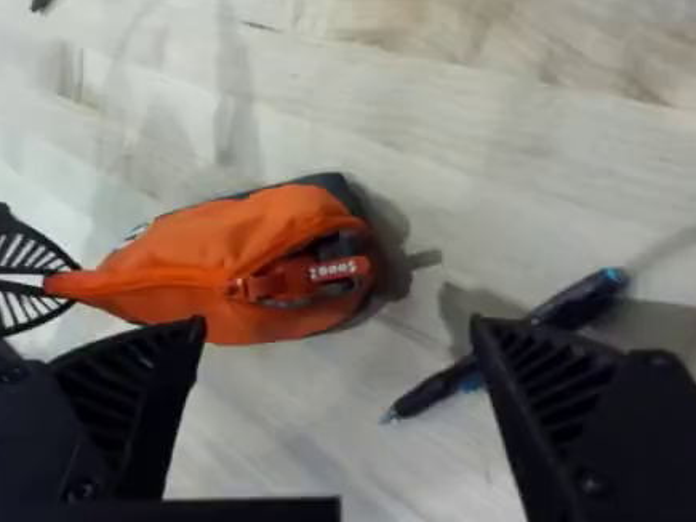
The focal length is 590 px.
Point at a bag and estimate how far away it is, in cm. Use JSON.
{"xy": [253, 260], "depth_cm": 26.4}
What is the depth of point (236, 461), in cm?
41.3
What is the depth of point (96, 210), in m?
0.503
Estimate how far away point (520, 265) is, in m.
0.265
